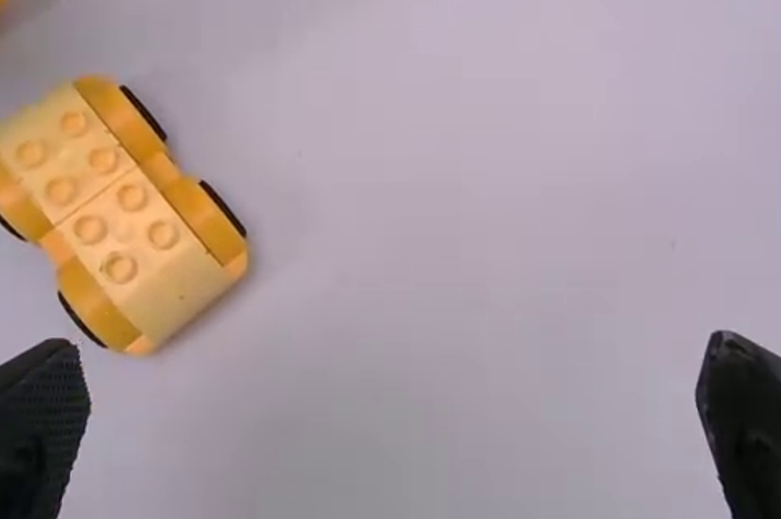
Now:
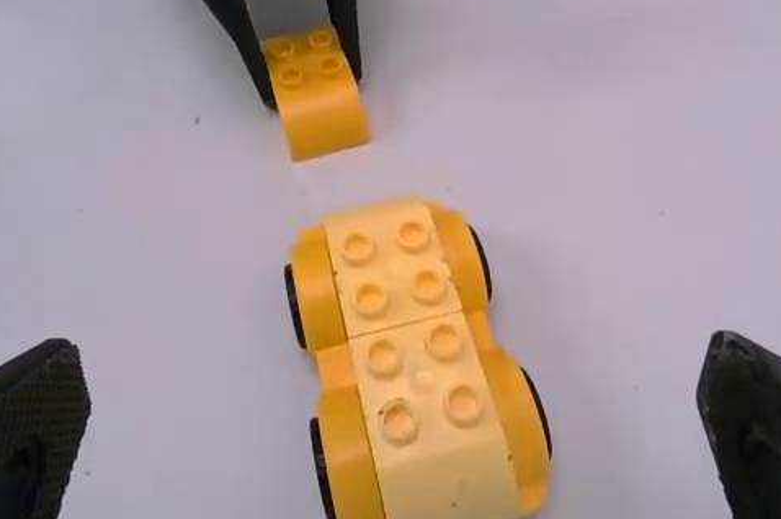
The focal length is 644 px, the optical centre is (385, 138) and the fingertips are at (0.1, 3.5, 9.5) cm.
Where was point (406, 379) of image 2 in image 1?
[111, 236]
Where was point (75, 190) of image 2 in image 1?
out of view
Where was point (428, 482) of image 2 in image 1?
[157, 293]
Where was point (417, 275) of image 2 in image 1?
[88, 154]
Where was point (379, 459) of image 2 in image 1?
[115, 297]
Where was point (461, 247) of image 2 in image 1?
[120, 111]
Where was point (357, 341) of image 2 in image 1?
[62, 226]
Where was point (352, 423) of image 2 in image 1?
[85, 283]
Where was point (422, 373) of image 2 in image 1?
[122, 226]
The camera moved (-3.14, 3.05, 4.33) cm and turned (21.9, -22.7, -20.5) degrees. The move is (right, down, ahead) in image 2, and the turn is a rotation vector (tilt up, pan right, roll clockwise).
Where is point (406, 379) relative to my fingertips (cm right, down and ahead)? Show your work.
In image 1: (111, 236)
Lens distortion: small
Without the rotation = (111, 236) rotated by (-21.9, 22.7, 20.5) degrees = (303, 426)
Shift in x = 303 - 406 = -103 px
Pixels from centre = 303 - 385 = -82 px
Depth = (focal length · move right - pixels from centre · move ahead) / shift = (644 · (-3.14) - (-82) · 4.33) / (-103) = (-2022.16 - (-355.06)) / (-103) = -1667.1 / (-103) = 16.2 cm
Right of the camera = (x - centre x) · depth / focal length = (406 - 385) · 16.2 / 644 = 0.5 cm
Down from the camera = (y - centre y) · depth / focal length = (379 - 138) · 16.2 / 644 = 6.1 cm
From the fingertips = (right, down, depth) - fingertips = (0.5, 6.1, 16.2) - (0.1, 3.5, 9.5) = (0.4, 2.6, 6.7) cm
If I closed now, would that point be between the fingertips? no
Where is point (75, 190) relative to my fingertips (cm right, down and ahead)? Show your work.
In image 1: out of view, so can't triangulate
Depth ≈ 24.6 cm
Right of the camera ≈ -12.0 cm
Down from the camera ≈ 2.0 cm
From the fingertips = (right, down, depth) - fingertips = (-12.0, 2.0, 24.6) - (0.1, 3.5, 9.5) = (-12.1, -1.5, 15.1) cm
If I closed now, would that point be between the fingertips? no
